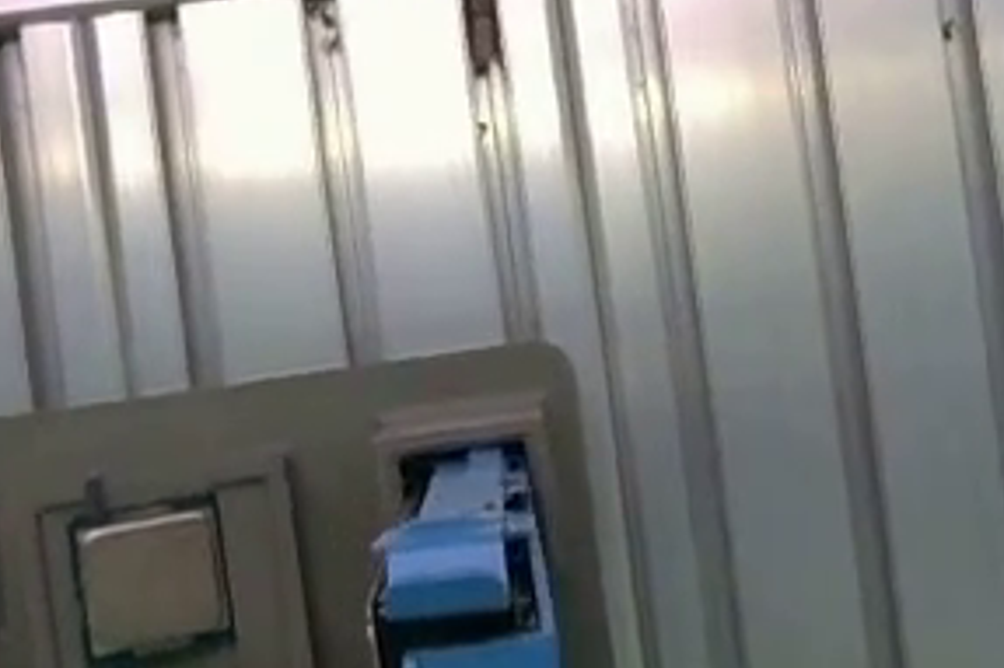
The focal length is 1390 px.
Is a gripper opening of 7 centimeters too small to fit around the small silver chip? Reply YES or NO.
NO
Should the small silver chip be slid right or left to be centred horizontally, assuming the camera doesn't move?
right
